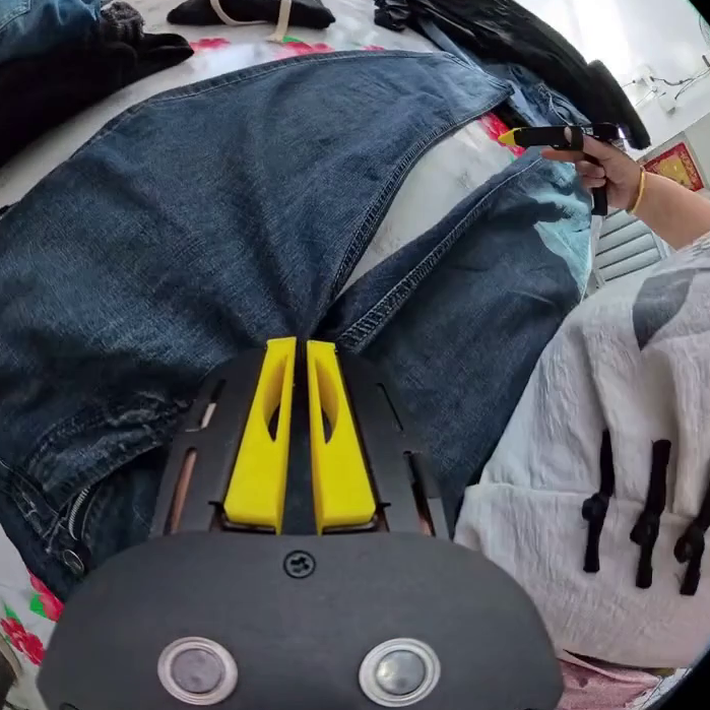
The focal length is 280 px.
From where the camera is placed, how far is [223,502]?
60 mm

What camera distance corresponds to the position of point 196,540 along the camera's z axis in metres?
0.045

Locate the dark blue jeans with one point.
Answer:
[220,192]

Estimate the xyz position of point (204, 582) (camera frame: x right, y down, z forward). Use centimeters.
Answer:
(-2.7, 4.5, 4.0)

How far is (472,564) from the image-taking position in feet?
0.165

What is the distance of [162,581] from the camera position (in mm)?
37

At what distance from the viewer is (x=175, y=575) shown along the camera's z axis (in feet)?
0.127

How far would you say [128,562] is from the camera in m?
0.037

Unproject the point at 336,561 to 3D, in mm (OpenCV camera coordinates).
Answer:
(-2, 41, 48)

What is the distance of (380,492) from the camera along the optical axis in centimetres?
6.9

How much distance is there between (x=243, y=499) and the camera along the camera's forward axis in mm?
62
